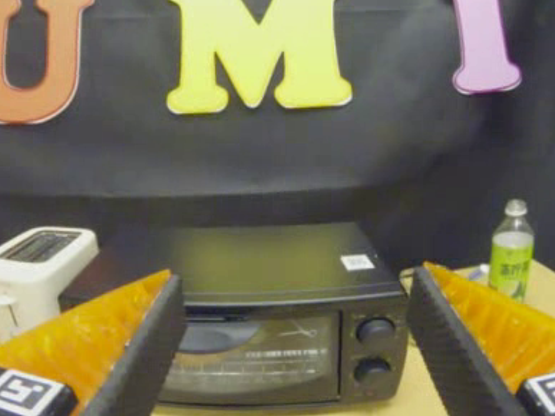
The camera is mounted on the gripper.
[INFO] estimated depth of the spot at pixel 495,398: 82 millimetres
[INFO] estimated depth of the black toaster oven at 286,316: 414 millimetres
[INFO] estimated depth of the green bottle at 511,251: 584 millimetres
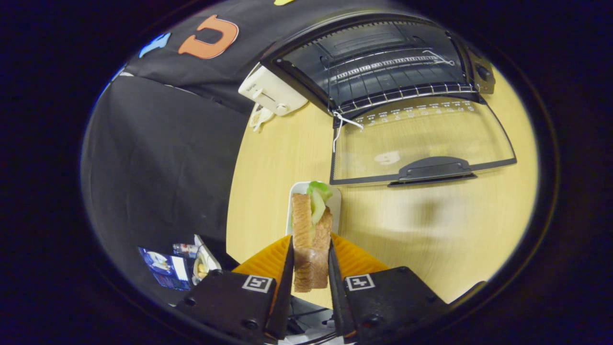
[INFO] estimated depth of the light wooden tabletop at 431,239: 134 millimetres
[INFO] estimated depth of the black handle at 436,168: 125 millimetres
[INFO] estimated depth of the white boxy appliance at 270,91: 285 millimetres
